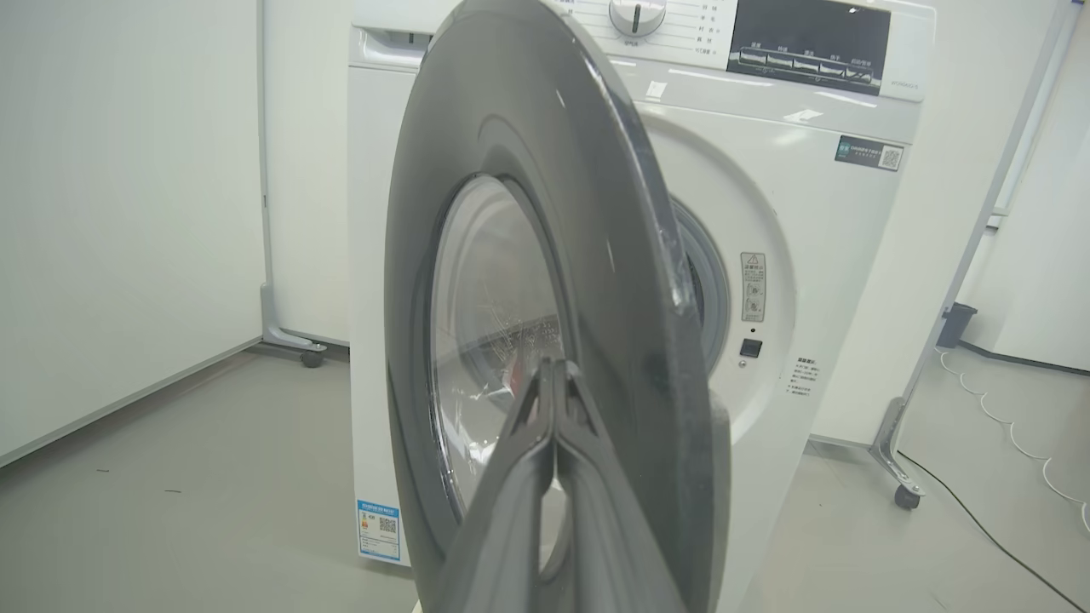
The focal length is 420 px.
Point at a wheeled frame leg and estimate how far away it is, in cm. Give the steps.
Location: (883, 449)
Opposite edges: (885, 415), (904, 508)
Apparent size = √((904 − 885)² + (508 − 415)²) = 95 px
Real size ≈ 23.7 cm
Depth = focal length × real size ÷ apparent size = 420 × 23.7 ÷ 95 = 104.8 cm
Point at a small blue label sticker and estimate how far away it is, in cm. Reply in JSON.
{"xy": [376, 516], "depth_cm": 61.6}
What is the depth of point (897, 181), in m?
0.410
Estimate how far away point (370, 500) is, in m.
0.610
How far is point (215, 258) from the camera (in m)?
1.013
